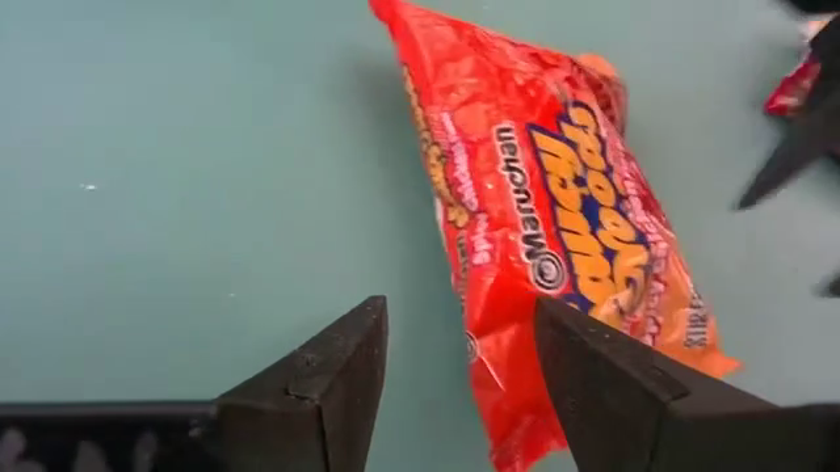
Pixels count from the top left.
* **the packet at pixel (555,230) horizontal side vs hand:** right
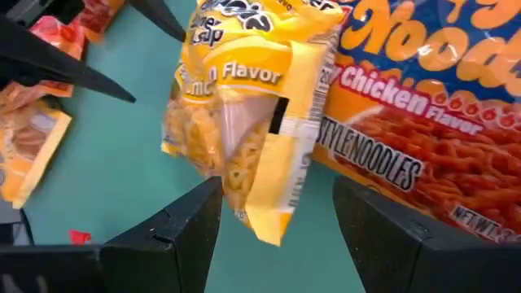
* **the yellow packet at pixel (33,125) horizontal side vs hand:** left
